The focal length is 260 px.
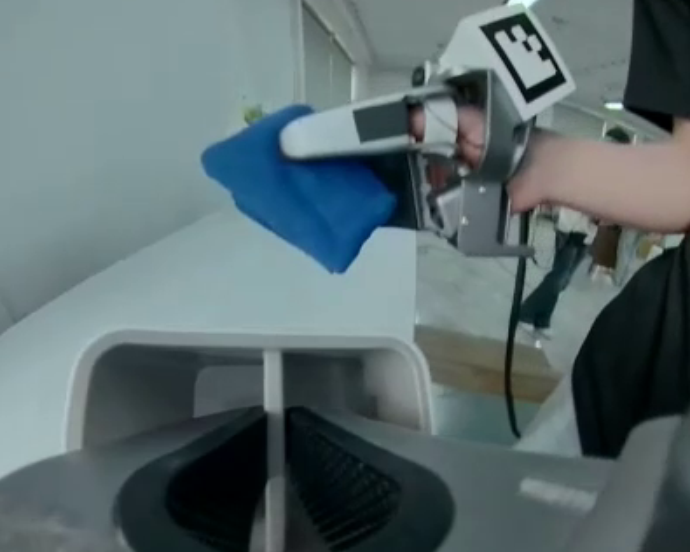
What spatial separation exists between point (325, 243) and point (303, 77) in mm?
1929

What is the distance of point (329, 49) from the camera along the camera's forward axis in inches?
96.52

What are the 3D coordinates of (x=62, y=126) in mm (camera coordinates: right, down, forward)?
(-601, -351, 326)

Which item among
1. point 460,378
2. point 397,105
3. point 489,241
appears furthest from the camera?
point 460,378

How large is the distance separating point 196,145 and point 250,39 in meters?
0.686

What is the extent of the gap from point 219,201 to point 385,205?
1.016 meters

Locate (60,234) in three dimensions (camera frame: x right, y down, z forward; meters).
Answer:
(-0.640, -0.100, 0.381)

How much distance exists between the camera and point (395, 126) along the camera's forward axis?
0.460 feet

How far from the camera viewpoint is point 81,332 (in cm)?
27.6

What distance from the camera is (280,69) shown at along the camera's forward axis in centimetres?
129.6

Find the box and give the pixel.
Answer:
[140, 362]

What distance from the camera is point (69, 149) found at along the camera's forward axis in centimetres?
35.9

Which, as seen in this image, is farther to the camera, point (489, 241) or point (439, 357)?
point (439, 357)

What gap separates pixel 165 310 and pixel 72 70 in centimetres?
62.4

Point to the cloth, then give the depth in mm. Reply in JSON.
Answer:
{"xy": [304, 198], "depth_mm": 160}

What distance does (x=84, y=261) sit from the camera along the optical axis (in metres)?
0.455

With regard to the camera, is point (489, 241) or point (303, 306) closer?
point (489, 241)

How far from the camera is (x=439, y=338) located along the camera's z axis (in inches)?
61.25

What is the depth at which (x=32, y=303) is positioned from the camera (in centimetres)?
32.6
